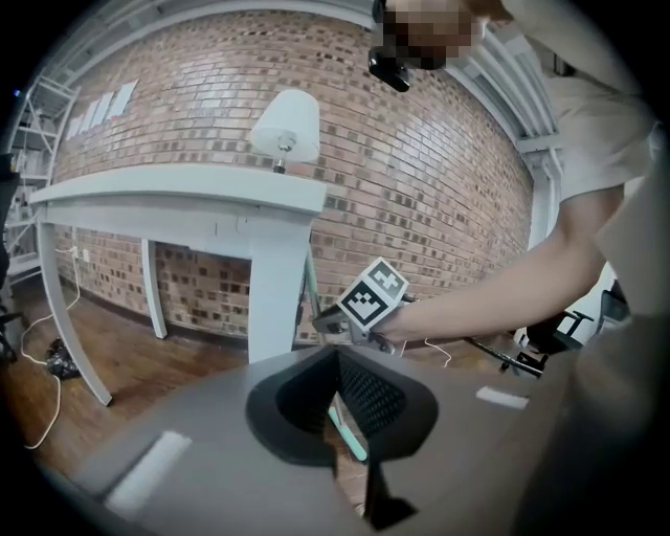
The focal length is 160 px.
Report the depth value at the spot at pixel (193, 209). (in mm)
119 millimeters
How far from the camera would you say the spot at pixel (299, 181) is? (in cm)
11.5 centimeters
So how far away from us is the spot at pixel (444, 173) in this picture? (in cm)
80.8 centimeters
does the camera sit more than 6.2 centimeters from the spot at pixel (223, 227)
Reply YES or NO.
YES
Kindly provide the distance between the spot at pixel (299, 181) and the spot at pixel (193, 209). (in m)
0.111 meters
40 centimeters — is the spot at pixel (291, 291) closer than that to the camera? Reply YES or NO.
YES
